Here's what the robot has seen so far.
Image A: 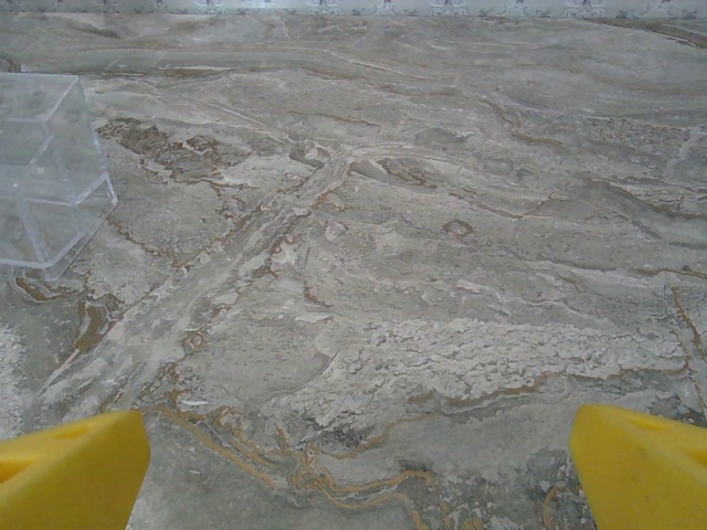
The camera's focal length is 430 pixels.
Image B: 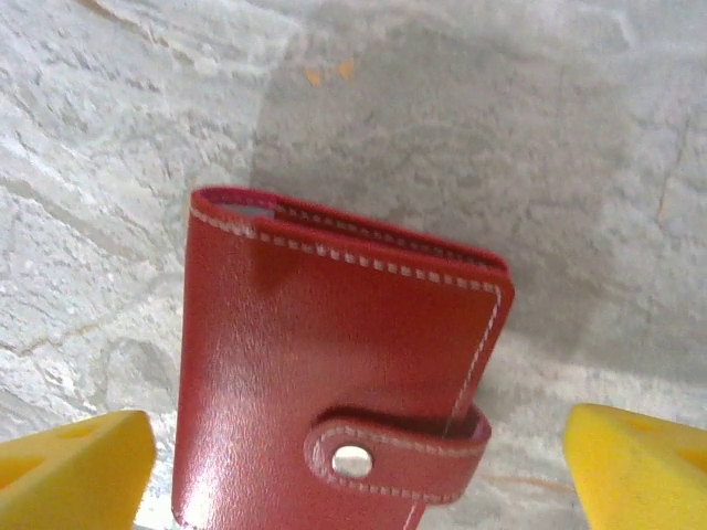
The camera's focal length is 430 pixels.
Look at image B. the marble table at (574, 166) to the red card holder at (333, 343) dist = 7 cm.
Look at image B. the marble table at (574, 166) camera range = 9 cm.
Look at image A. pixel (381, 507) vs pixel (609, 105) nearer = Pixel (381, 507).
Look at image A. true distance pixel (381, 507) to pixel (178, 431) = 8 cm.
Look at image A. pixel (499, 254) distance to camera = 21 cm.
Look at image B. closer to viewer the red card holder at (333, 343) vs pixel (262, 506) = The red card holder at (333, 343).
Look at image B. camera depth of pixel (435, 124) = 10 cm.
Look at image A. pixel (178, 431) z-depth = 16 cm.
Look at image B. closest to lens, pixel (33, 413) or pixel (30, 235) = Pixel (30, 235).
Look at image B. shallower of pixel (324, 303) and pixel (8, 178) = Pixel (324, 303).
